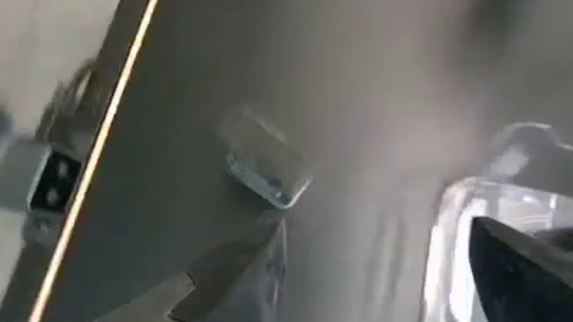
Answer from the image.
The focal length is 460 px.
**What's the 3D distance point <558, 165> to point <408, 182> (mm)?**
135 millimetres

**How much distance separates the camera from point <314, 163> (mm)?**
363 millimetres

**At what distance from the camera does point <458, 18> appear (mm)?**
397 millimetres

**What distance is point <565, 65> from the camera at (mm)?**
389 millimetres

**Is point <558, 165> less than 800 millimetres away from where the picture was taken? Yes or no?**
Yes

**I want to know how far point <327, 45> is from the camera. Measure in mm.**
389 millimetres

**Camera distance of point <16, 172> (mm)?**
305 millimetres

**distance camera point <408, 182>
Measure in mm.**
360 millimetres

